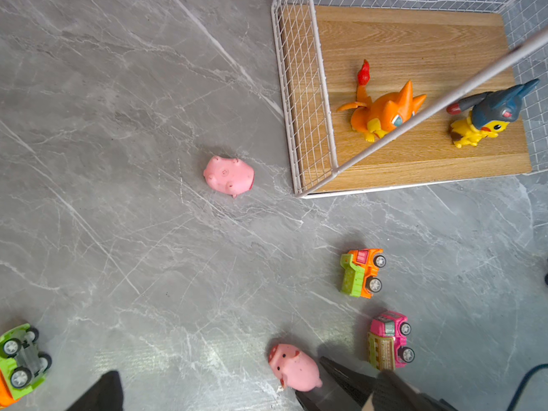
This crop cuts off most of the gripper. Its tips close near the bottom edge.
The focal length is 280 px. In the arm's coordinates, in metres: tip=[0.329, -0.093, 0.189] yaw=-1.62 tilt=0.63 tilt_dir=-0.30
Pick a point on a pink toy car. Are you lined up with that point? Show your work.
Pink toy car: pixel (390, 338)
Going straight down, the gripper lands at: (213, 310)
Gap right in the picture ≈ 0.165 m
Gap up in the picture ≈ -0.025 m
Picture right, in the arm's axes = (cos(yaw), sin(yaw)) = (cos(-1.62), sin(-1.62)) = (-0.049, -0.999)
Picture up, in the arm's axes = (-sin(yaw), cos(yaw)) = (0.999, -0.049)
Move = gap right × picture right + gap up × picture up = 0.165 × (-0.049, -0.999) + (-0.025) × (0.999, -0.049) = (-0.033, -0.164) m
Target = tip + move = (0.329, -0.093) + (-0.033, -0.164) = (0.296, -0.257) m
Distance to move = √((-0.033)² + (-0.164)²) = 0.167 m
Lined up (within 0.02 m)? 0.167 ≥ 0.02, so no
